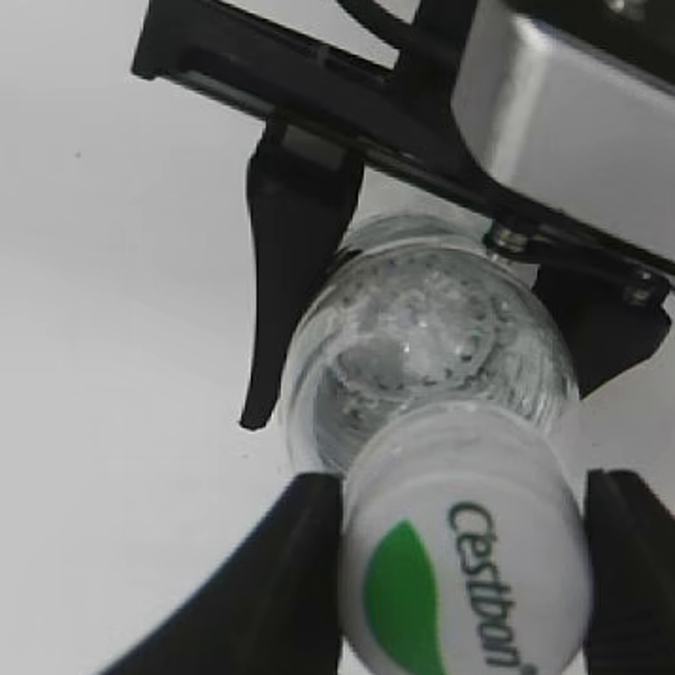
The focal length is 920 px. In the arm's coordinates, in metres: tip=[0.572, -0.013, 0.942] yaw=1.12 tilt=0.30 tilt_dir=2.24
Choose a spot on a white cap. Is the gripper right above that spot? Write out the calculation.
White cap: at (464, 574)
Spot straight below the gripper: (467, 543)
Offset right in the picture ≈ -0.002 m
Offset up in the picture ≈ 0.002 m
Picture right, in the arm's axes = (cos(yaw), sin(yaw)) = (cos(1.12), sin(1.12)) = (0.436, 0.900)
Picture up, in the arm's axes = (-sin(yaw), cos(yaw)) = (-0.900, 0.436)
Move = offset right × picture right + offset up × picture up = -0.002 × (0.436, 0.900) + 0.002 × (-0.900, 0.436) = (-0.003, -0.001) m
Target = tip + move = (0.572, -0.013) + (-0.003, -0.001) = (0.569, -0.014) m
Distance to move = √((-0.003)² + (-0.001)²) = 0.003 m
Lined up (within 0.02 m)? 0.003 < 0.02, so yes
